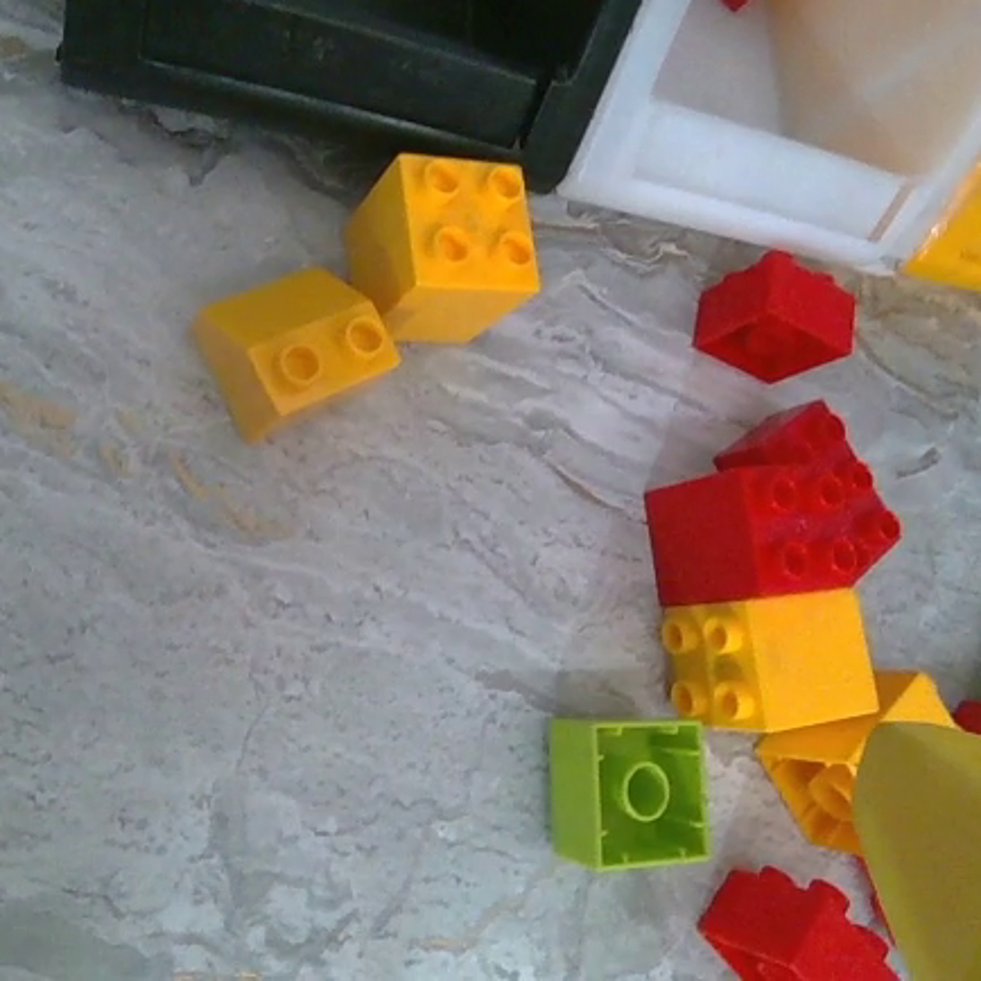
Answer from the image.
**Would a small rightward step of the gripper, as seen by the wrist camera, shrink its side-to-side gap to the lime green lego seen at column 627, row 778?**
Yes

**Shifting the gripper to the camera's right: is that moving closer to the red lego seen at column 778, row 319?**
Yes

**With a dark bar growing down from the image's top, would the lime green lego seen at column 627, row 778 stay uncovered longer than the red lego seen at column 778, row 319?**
Yes

